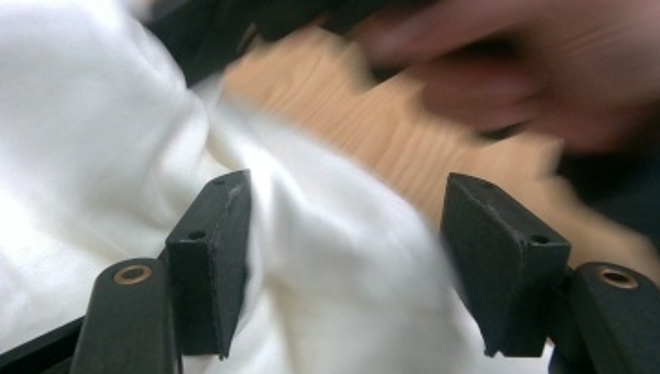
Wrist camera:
[INFO] the point at (312, 125) camera range (mm): 332
[INFO] the point at (558, 294) depth (mm): 73
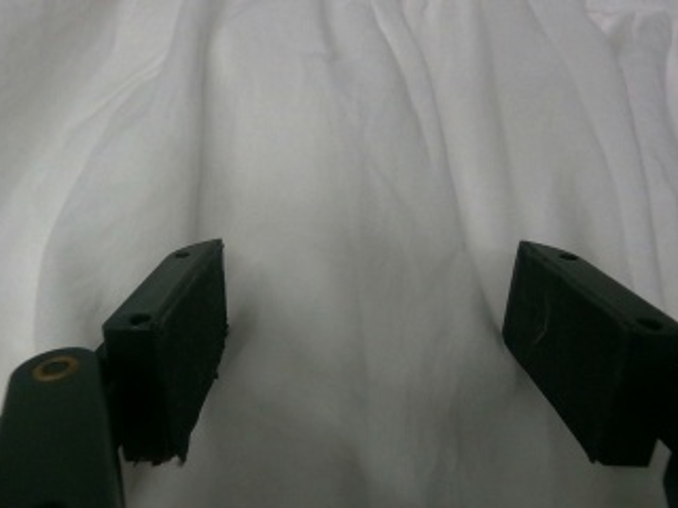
[INFO] the point at (549, 210) camera range (mm): 164
[INFO] the point at (401, 331) depth (mm): 127
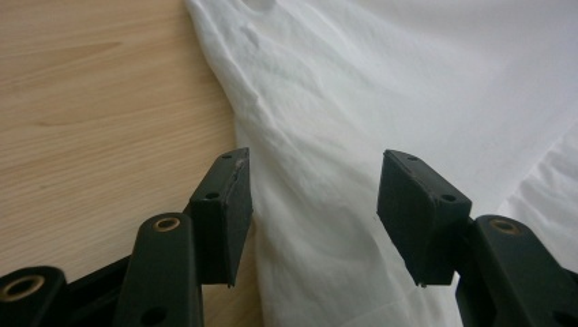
[INFO] the point at (111, 74) camera range (mm): 185
[INFO] the point at (153, 141) depth (mm): 164
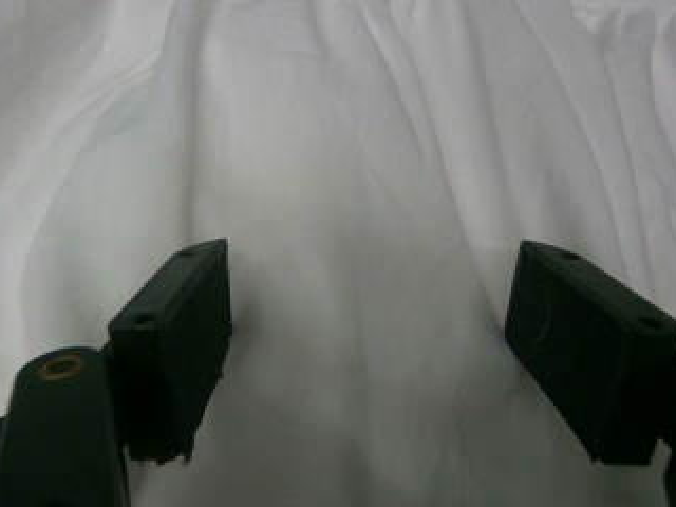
[INFO] the point at (377, 89) camera range (mm): 169
[INFO] the point at (72, 303) depth (mm): 124
